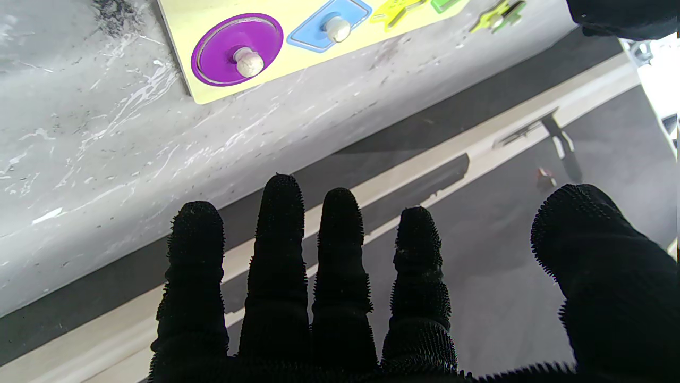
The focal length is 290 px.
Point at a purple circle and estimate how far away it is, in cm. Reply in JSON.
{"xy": [251, 30], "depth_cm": 13.7}
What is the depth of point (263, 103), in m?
0.222
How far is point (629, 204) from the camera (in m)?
0.745
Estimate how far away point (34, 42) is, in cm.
9.5
